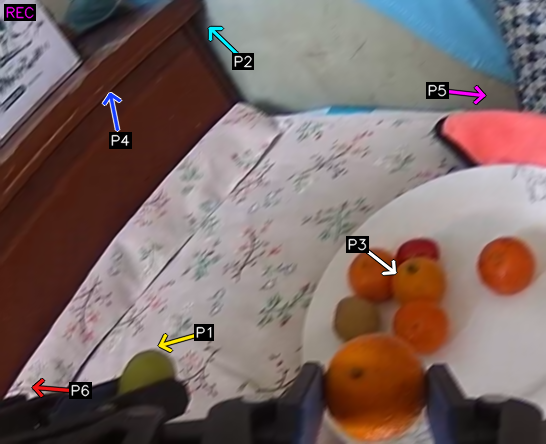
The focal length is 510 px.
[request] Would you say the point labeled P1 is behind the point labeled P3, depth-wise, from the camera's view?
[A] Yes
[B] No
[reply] [A] Yes
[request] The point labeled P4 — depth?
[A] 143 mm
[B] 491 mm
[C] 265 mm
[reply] [B] 491 mm
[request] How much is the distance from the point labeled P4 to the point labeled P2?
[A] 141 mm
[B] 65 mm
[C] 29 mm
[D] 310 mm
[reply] [A] 141 mm
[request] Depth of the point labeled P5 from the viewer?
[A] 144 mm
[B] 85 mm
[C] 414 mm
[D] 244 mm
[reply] [C] 414 mm
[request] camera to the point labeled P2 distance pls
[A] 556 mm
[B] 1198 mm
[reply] [A] 556 mm
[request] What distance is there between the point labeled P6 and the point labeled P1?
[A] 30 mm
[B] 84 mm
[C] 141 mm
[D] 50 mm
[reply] [C] 141 mm
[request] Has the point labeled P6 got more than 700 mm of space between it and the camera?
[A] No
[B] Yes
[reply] [A] No
